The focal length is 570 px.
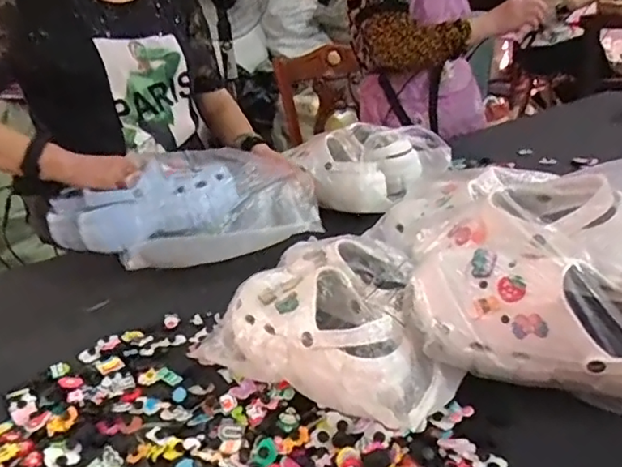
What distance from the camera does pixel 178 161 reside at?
2.978 feet

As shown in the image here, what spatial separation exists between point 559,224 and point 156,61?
2.423 ft

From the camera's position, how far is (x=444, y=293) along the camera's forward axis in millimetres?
565

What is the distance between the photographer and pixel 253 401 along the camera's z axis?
2.044 ft

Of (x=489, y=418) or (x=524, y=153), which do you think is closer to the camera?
(x=489, y=418)

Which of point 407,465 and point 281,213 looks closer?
point 407,465

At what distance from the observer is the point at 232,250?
2.980 ft

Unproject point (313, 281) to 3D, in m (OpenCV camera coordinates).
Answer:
(0.002, 0.054, 0.638)

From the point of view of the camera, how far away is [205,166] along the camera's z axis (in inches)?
35.97

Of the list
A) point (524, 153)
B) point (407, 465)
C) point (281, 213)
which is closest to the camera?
point (407, 465)

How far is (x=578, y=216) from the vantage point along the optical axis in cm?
57.4

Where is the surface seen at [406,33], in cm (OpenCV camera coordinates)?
(20.2, -42.0, 120.8)

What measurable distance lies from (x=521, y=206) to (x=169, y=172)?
52.2 centimetres

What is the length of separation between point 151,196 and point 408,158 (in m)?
0.509

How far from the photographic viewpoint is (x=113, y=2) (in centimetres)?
99.3

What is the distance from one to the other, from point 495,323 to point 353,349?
138 mm

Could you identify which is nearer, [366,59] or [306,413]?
[306,413]

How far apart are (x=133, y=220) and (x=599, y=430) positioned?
0.655m

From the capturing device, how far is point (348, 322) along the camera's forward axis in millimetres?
650

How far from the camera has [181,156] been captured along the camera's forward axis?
919mm

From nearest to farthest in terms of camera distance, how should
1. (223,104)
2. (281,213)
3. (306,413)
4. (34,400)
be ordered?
1. (306,413)
2. (34,400)
3. (281,213)
4. (223,104)

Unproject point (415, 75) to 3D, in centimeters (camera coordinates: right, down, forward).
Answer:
(23.2, -35.1, 128.0)

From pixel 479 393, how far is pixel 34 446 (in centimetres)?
46.9
